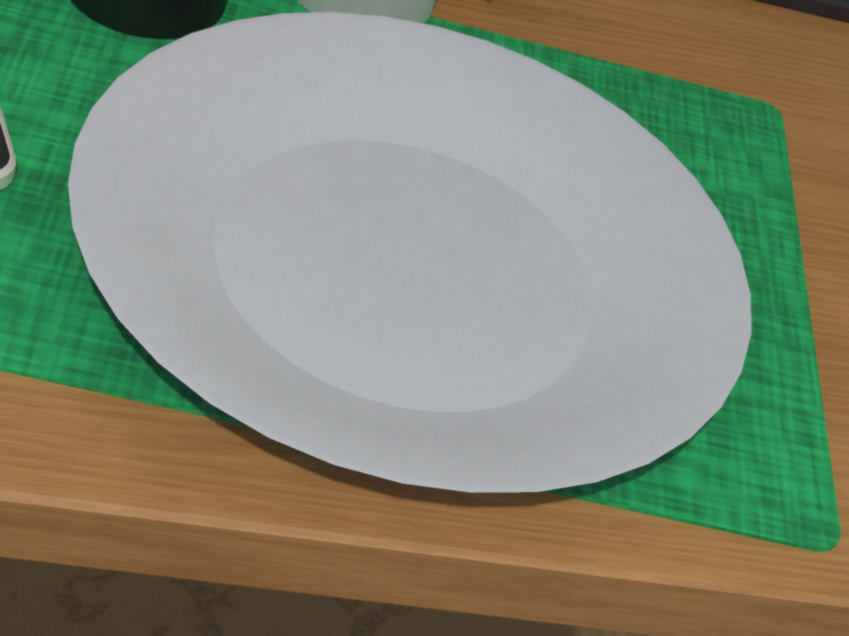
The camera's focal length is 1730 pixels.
Question: Distance of the plate located at [409, 252] from the lens? Use cm. Leave out the unit.
Answer: 56.1

Question: How far from the camera would you say point [686, 383] is? Use cm. Leave out the unit.
Answer: 52.7

Question: Depth of point [303, 325] from the viewer? Use cm. Leave out the unit.
Answer: 52.5

Question: how far away is point [50, 153] from the camera in this shot
Use cm. Leave out the unit.
Answer: 55.8

